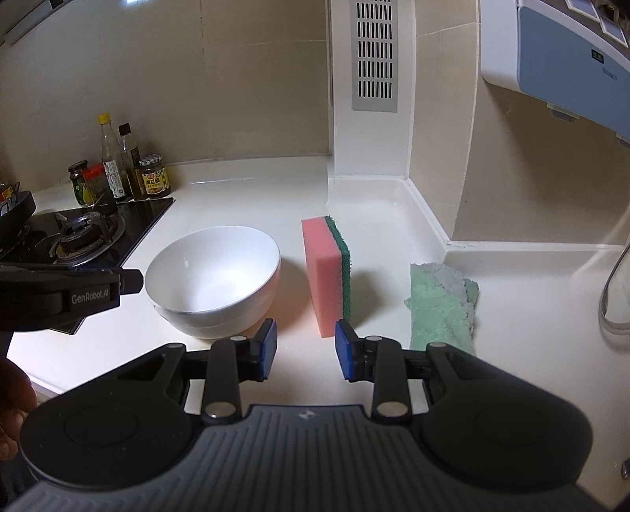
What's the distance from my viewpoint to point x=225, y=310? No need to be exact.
Maybe 26 cm.
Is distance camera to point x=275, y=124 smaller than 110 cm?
yes
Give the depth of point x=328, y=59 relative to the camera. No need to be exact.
It's 55 cm away.
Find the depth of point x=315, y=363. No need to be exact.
29 cm, roughly.
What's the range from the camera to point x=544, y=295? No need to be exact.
34 cm from the camera.
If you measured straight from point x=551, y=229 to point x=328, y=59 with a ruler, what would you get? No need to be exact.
About 56 cm apart.
